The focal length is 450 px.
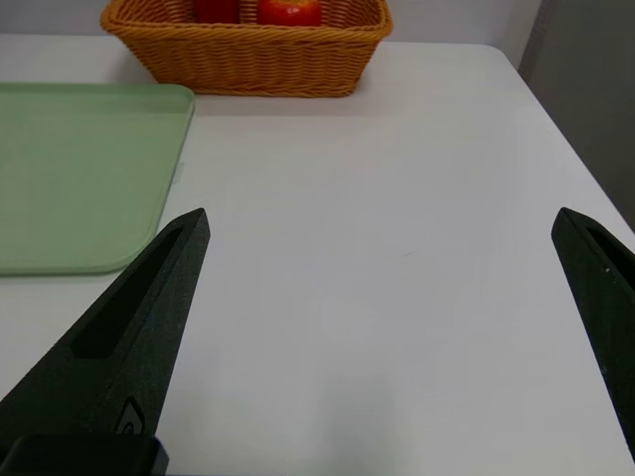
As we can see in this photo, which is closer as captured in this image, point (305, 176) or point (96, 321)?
point (96, 321)

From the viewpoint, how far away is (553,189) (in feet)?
1.33

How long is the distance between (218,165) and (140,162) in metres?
0.07

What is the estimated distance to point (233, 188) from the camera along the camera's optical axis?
397mm

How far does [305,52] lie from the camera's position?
1.497 feet

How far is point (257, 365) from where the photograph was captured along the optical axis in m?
0.28

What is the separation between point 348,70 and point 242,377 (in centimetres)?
34.4

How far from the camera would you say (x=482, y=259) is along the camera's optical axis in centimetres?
34.3

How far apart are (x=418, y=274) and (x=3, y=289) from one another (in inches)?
11.53

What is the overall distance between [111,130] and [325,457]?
1.219ft

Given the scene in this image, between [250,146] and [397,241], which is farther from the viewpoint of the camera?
[250,146]

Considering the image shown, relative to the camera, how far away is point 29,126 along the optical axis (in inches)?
17.85

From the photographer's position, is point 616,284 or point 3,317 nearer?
point 616,284

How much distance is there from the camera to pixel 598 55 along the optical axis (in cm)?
65.2

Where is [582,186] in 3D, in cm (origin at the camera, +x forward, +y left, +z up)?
(41.1, -25.1, 4.9)

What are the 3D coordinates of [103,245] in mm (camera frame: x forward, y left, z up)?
(346, 162, -6)

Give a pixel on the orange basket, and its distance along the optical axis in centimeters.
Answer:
(246,56), 46.2 centimeters

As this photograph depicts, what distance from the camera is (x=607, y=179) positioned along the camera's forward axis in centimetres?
80.8
